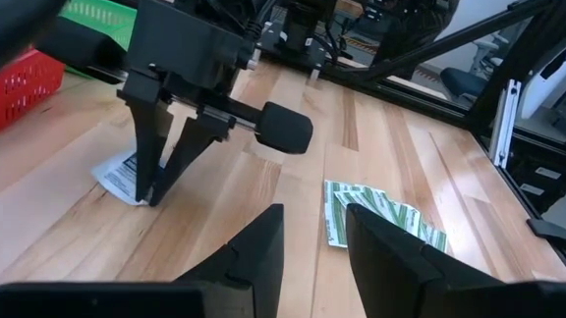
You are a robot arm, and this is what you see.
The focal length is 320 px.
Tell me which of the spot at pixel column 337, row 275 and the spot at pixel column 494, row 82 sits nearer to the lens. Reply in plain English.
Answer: The spot at pixel column 337, row 275 is nearer the lens.
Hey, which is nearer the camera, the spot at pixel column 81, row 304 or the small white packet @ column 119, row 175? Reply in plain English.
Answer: The spot at pixel column 81, row 304 is in front.
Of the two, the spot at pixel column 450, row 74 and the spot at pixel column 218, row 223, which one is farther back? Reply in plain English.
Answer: the spot at pixel column 450, row 74
